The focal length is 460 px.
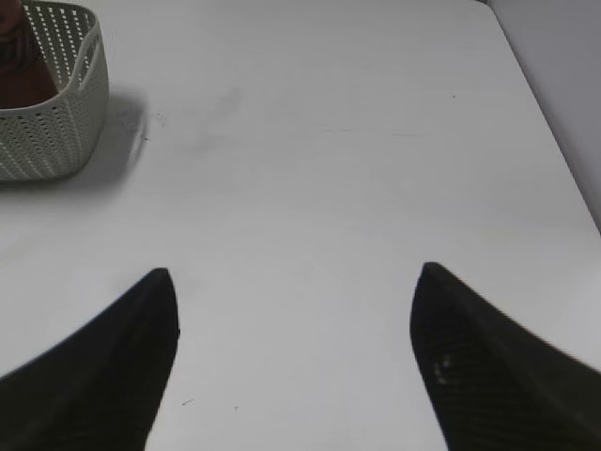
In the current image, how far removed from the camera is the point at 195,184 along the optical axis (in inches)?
15.88

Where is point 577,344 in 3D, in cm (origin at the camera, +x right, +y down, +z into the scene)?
(19.2, 9.5, 32.5)

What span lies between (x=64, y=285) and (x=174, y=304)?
0.26m

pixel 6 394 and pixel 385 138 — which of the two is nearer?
pixel 6 394

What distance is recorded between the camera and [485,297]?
0.34 m

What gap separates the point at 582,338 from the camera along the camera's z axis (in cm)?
32.8

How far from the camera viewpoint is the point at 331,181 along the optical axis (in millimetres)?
411

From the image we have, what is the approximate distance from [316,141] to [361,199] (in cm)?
8.1

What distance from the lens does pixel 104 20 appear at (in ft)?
1.84

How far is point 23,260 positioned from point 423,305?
33.6cm

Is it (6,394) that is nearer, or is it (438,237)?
(6,394)

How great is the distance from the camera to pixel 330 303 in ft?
1.10

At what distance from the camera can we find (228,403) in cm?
29.0

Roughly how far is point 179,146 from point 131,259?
5.00 inches

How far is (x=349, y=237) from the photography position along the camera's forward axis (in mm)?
375

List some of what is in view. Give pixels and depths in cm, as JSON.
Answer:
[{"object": "basket", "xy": [47, 132], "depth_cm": 34.3}]

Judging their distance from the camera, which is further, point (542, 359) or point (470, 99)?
point (470, 99)

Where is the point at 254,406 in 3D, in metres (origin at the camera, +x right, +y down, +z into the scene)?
(-0.030, 0.124, 0.290)
